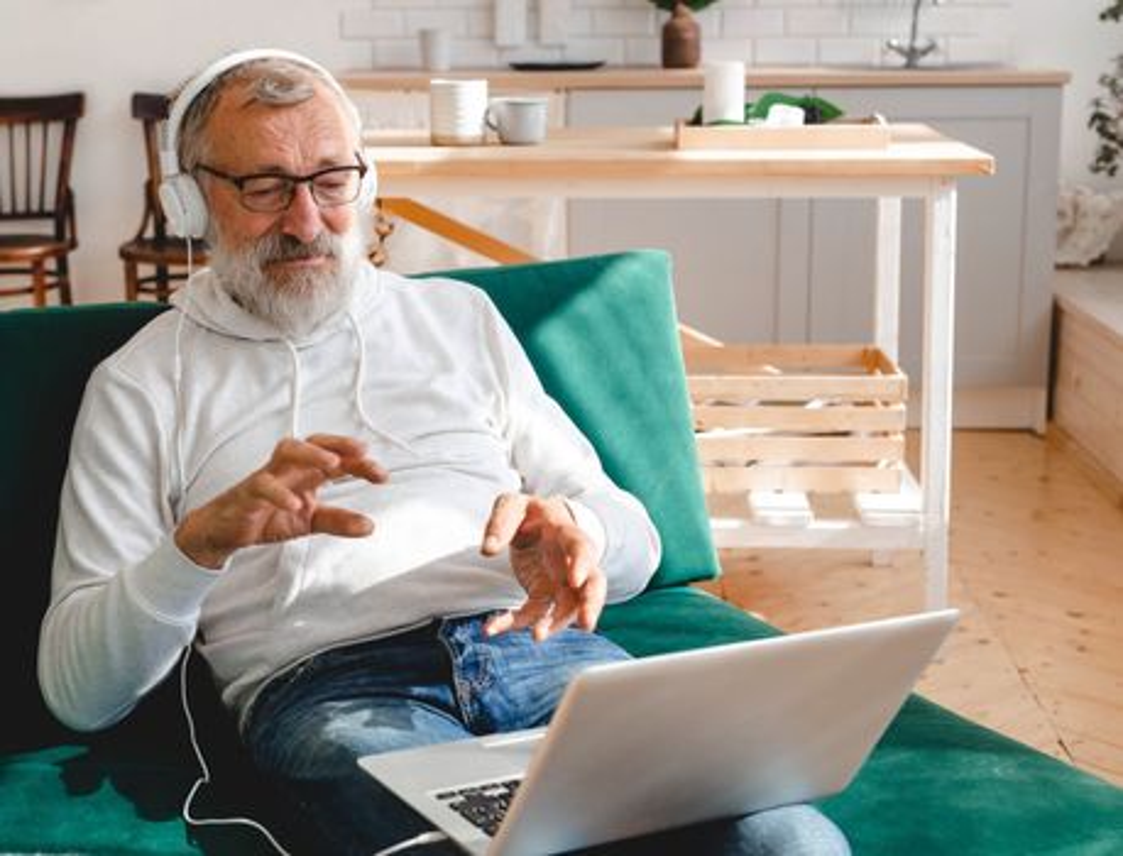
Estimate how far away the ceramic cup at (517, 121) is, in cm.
370.3
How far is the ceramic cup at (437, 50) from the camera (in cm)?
585.9
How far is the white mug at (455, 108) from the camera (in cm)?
372.1
